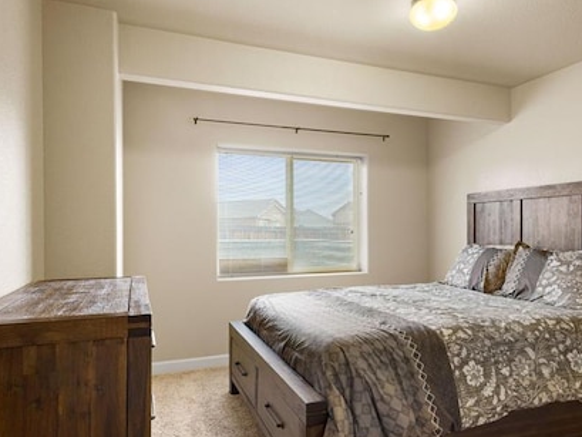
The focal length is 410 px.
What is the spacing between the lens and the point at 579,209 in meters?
2.90

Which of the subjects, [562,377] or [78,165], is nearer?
[562,377]

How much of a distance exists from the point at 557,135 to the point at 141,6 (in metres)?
3.06

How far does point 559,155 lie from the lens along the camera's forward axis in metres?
3.13

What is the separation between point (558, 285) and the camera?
2524 mm

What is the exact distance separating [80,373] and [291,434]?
3.26 feet

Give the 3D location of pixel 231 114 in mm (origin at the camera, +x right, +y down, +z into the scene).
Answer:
(-523, -921, 3766)

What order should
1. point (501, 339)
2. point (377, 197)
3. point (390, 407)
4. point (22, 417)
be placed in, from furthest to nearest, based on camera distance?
point (377, 197)
point (501, 339)
point (390, 407)
point (22, 417)

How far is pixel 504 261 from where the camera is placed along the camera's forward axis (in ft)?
10.1

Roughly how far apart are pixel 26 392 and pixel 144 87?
2.92 metres

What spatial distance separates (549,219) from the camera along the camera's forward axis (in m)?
3.12

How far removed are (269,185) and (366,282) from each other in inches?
55.4

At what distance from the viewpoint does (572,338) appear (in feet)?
6.80

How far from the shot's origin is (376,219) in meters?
4.31

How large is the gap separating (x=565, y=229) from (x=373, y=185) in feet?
5.95

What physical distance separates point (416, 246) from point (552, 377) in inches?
100

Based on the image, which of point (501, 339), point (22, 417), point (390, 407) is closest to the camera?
point (22, 417)

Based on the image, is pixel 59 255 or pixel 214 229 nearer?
pixel 59 255

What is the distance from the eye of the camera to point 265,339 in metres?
2.46

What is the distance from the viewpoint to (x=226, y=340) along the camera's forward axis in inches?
146

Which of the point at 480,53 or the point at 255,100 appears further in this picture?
the point at 255,100

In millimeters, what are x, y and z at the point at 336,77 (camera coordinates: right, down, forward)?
(343, -1033, 3080)

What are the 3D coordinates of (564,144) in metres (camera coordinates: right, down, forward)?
(2.10, -0.57, 3.11)
